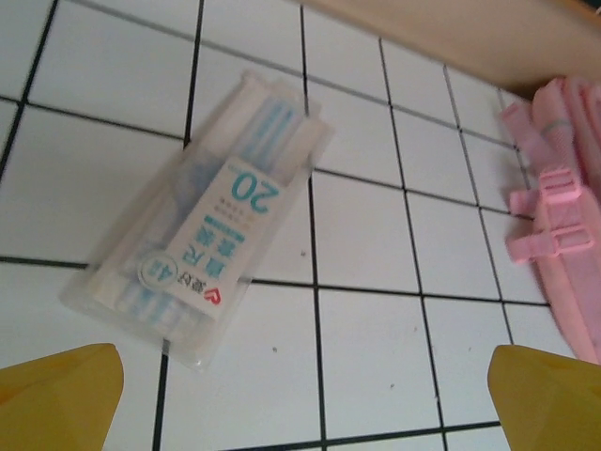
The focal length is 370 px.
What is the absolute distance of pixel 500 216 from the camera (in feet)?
1.306

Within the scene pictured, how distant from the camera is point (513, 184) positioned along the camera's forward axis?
1.421 ft

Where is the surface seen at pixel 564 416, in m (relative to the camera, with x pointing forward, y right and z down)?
(0.069, 0.050, 0.036)

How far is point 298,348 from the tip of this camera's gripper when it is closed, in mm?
159

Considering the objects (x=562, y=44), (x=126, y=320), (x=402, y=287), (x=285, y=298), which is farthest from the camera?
(x=562, y=44)

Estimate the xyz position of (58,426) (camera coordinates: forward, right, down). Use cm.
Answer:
(7.1, -4.6, 3.8)

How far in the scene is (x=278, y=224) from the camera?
0.273m

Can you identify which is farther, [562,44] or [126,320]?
[562,44]

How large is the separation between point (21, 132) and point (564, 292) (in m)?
0.471

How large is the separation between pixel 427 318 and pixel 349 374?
0.089 meters

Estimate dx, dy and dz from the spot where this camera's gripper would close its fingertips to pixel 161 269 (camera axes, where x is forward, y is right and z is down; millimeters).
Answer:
(127, -83, -10)

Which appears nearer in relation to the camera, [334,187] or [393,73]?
[334,187]

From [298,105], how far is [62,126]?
181mm

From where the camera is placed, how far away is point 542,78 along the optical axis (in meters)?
0.534

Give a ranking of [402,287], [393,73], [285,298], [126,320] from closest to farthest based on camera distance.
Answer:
[126,320]
[285,298]
[402,287]
[393,73]

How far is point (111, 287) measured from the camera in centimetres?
20.8

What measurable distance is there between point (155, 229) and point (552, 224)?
373mm

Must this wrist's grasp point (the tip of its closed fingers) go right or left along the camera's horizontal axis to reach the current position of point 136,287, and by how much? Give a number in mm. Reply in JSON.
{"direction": "left", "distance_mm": 95}

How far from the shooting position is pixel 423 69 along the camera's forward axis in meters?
0.440

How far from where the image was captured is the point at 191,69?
293 mm

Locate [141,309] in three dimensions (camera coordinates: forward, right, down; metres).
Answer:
(0.210, -0.089, 0.047)

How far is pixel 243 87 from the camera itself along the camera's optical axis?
1.011 ft

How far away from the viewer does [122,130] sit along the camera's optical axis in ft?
0.817

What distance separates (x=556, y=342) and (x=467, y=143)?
0.744 ft

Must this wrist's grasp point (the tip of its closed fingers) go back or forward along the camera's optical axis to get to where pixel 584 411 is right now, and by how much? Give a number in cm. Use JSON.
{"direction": "back", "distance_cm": 2.9}

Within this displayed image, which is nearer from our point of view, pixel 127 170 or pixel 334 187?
pixel 127 170

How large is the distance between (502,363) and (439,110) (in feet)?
1.283
